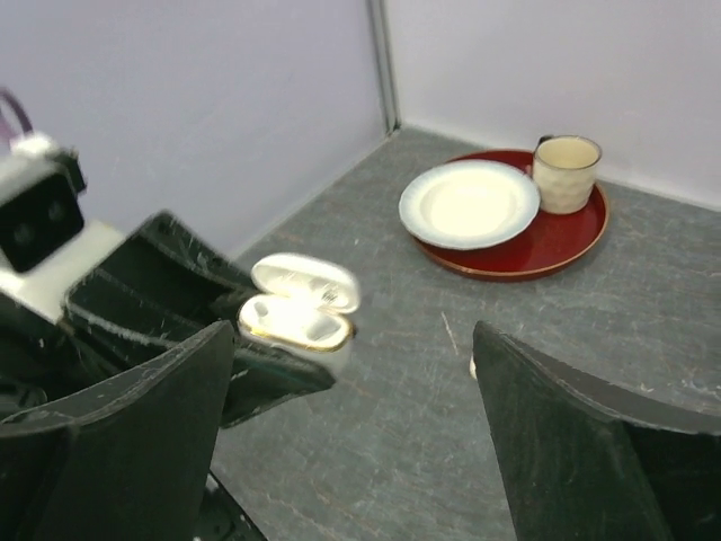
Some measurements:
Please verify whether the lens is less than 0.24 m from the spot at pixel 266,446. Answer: Nope.
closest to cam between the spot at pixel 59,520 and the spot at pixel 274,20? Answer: The spot at pixel 59,520.
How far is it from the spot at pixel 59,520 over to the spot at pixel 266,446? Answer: 0.48 m.
